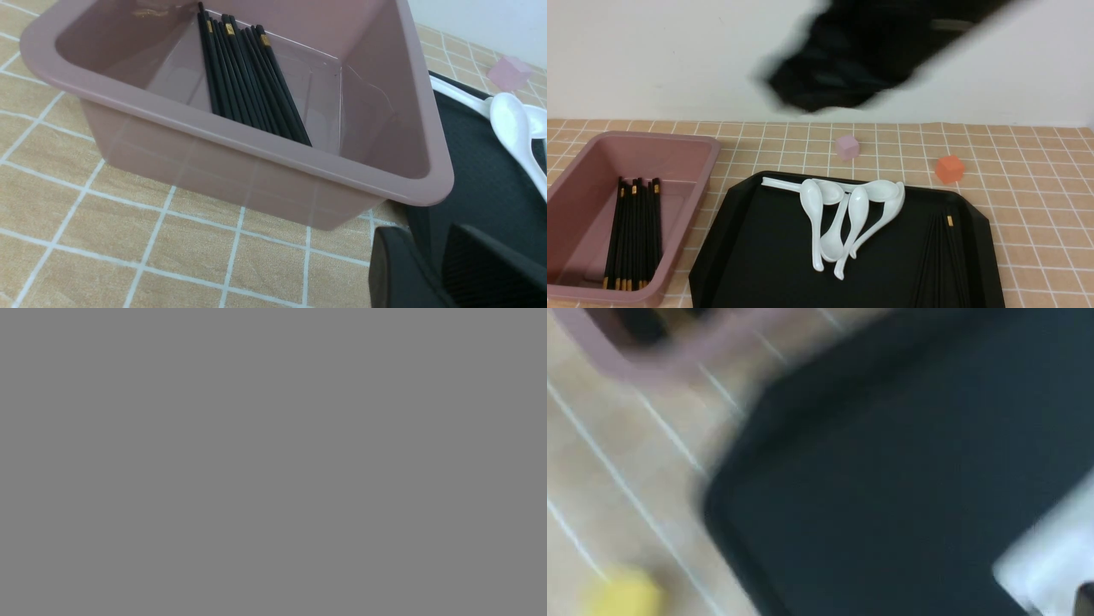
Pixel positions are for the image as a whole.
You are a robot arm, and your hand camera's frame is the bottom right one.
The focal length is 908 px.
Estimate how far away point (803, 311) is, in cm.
53.7
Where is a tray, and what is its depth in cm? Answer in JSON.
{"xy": [914, 494], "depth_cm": 49.8}
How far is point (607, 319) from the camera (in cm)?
50.2
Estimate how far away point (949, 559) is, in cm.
48.6
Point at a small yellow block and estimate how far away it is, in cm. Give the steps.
Pixel: (621, 607)
Opposite edges: (583, 599), (662, 614)
Span in the image = √((662 - 583)² + (614 - 599)²) = 80 px
Real span ≈ 4.1 cm
Distance = focal length · real span / span in the image = 908 · 4.1 / 80 = 46.5 cm
